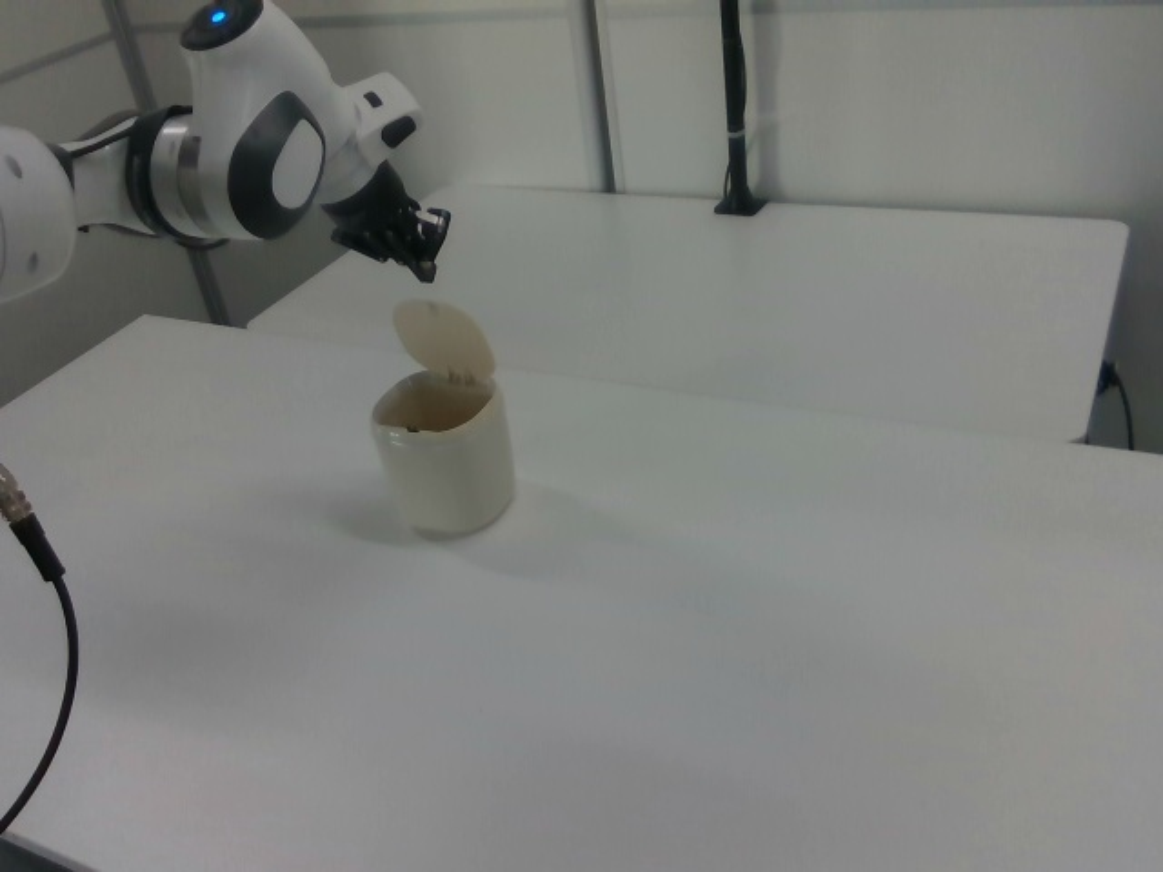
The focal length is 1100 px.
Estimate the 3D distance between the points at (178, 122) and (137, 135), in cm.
3.5
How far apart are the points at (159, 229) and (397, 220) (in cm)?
23.0
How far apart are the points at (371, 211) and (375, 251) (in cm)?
10.5
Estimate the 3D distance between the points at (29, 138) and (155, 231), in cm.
23.4
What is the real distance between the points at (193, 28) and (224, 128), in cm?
8.9
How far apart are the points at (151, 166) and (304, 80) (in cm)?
13.6
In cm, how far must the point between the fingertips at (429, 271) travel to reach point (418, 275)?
1.7
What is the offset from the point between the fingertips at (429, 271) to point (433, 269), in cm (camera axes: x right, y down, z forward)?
0.6, 0.1, -2.0
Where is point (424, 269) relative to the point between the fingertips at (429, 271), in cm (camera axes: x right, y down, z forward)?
-0.2, 0.2, -2.3
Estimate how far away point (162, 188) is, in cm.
85.1
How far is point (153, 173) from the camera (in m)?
0.850
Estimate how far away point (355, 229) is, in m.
1.021
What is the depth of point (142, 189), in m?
0.859
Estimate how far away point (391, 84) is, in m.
0.975
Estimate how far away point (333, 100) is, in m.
0.912
